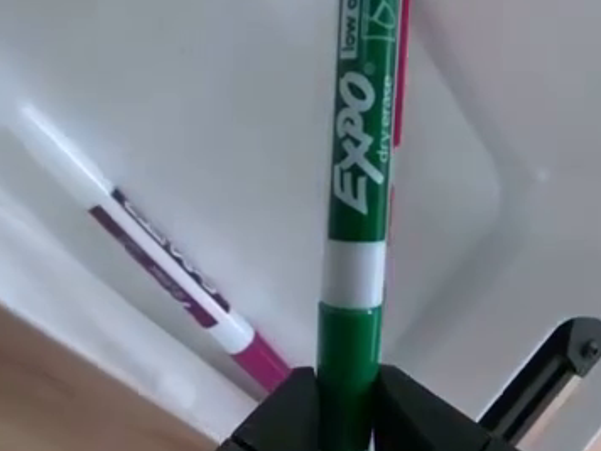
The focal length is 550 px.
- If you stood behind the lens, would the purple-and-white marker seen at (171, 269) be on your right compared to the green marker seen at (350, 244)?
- no
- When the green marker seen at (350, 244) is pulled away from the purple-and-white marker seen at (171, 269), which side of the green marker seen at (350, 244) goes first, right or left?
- right
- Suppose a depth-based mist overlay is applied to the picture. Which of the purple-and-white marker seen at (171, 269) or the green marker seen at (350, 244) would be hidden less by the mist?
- the green marker
